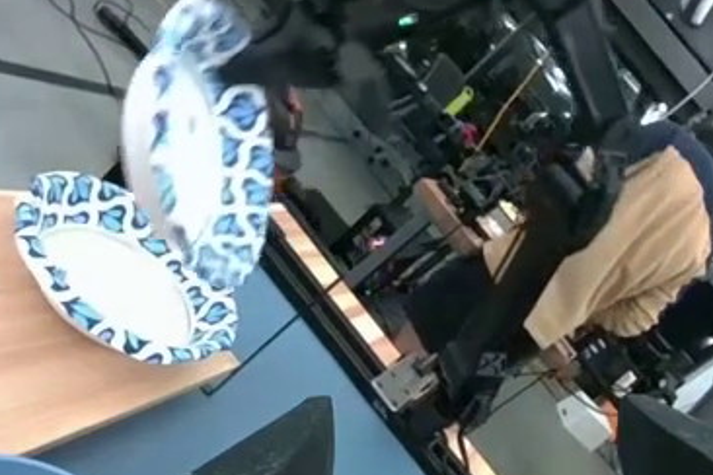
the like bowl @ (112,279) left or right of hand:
left
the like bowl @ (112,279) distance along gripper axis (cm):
36
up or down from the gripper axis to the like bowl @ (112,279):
down
